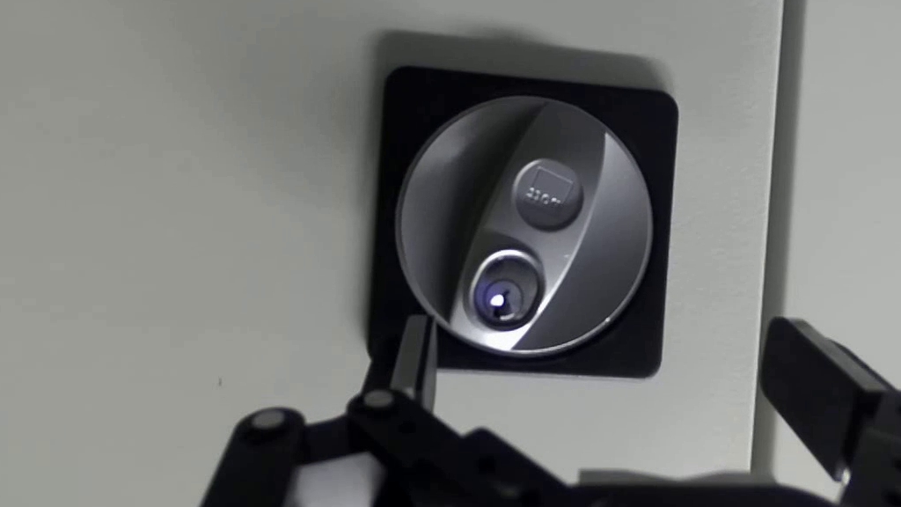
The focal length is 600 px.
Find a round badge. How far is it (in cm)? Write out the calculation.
Location: (548, 194)
Opposite edges: (532, 226), (563, 164)
Apparent size = √((563 - 532)² + (226 - 164)²) = 69 px
Physical size ≈ 1.9 cm
Depth = focal length × physical size / apparent size = 600 × 1.9 / 69 = 16.5 cm
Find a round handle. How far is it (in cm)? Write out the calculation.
Location: (524, 226)
Opposite edges: (495, 353), (553, 101)
Apparent size = √((553 - 495)² + (353 - 101)²) = 259 px
Physical size ≈ 7.4 cm
Depth = focal length × physical size / apparent size = 600 × 7.4 / 259 = 17.1 cm
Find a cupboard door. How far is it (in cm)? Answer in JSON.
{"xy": [142, 210], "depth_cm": 16.8}
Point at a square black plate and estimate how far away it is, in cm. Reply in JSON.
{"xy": [644, 127], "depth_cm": 17.9}
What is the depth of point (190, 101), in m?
0.169
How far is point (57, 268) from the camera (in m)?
0.166
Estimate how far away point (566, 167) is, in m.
0.166
